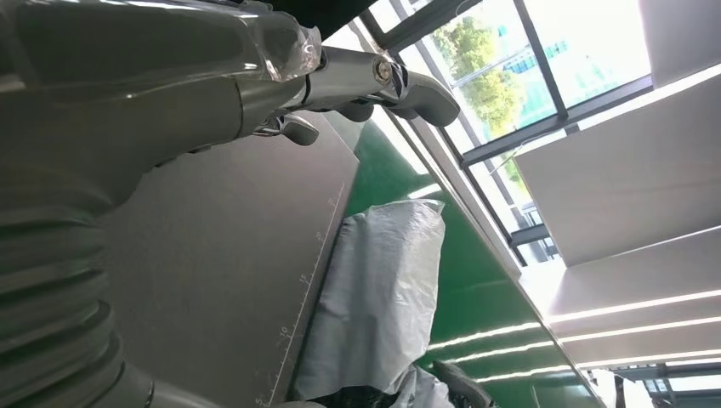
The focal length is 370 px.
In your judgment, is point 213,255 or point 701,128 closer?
point 213,255

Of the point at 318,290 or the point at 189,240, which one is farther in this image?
the point at 318,290

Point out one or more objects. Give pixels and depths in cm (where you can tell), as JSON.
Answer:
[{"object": "package", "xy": [382, 297]}, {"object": "plate", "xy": [230, 246], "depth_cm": 26.2}]

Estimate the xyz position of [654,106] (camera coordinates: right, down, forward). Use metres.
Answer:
(1.802, -0.615, 2.231)

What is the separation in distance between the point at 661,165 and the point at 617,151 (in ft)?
0.93

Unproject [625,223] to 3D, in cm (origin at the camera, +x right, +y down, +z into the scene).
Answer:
(202.8, 13.0, 279.1)

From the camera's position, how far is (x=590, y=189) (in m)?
2.74

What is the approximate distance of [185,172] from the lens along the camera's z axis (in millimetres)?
253

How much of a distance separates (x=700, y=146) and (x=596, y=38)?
0.93 meters

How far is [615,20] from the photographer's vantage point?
7.314 ft

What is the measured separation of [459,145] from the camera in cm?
335.1

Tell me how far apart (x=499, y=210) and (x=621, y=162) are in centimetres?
122.9

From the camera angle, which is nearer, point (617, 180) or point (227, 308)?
point (227, 308)

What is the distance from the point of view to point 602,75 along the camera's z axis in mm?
2455

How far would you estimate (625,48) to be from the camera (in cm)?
230.4

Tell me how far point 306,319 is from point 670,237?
3381 millimetres

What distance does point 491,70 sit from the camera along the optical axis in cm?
279.0

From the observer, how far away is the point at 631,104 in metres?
2.32
